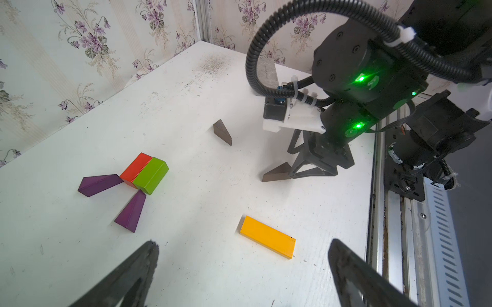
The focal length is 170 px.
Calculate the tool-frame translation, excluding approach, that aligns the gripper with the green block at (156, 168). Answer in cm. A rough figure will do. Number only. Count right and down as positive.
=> -17, 9
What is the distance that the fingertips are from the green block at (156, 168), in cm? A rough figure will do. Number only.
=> 30
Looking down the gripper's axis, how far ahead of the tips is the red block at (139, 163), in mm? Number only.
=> 233
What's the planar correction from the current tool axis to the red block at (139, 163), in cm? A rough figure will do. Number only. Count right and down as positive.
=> -21, 9
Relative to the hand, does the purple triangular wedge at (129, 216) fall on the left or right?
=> left
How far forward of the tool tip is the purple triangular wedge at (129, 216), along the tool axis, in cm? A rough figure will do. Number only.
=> 15
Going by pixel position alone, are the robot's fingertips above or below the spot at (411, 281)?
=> above
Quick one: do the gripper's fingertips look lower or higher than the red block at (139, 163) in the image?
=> lower
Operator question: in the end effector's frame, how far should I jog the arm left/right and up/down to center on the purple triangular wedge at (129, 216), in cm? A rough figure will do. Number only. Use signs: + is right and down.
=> -19, 13
